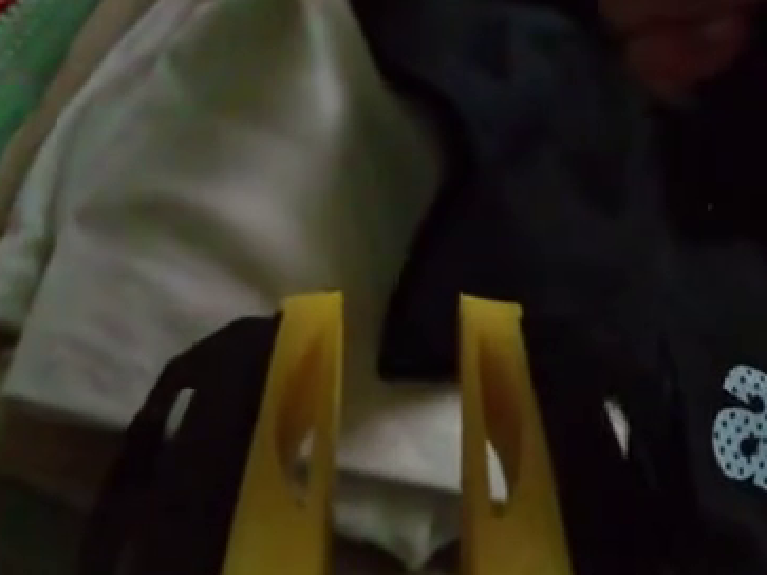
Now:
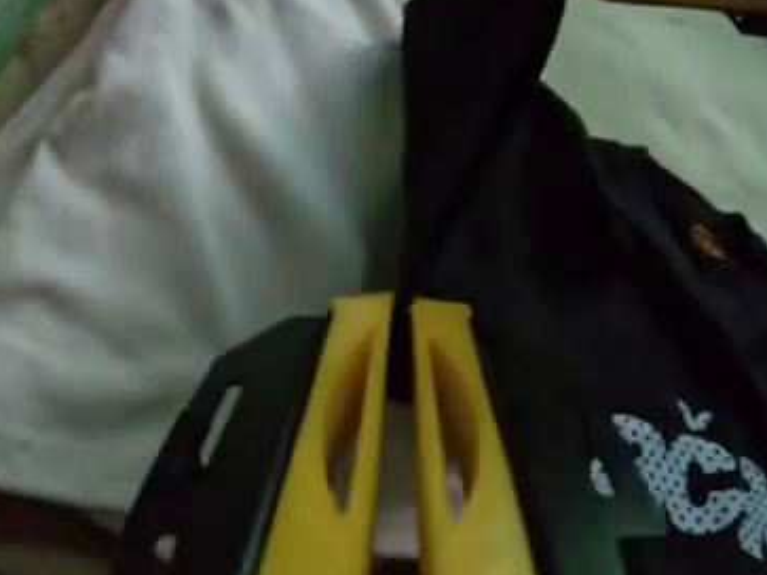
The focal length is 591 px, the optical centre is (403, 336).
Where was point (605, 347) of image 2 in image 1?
[729, 294]
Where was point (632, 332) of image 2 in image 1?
[755, 281]
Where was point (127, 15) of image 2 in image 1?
out of view
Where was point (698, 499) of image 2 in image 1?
out of view
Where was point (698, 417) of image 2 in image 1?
out of view
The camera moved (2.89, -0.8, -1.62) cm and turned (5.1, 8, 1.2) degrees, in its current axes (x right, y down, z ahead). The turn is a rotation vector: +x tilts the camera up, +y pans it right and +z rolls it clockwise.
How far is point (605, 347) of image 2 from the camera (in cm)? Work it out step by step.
In image 1: (729, 294)
Lens distortion: too large to triangulate
Depth by eye ≈ 49.6 cm
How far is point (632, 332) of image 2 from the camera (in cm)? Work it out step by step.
In image 1: (755, 281)
Lens distortion: too large to triangulate
Depth by eye ≈ 52.3 cm
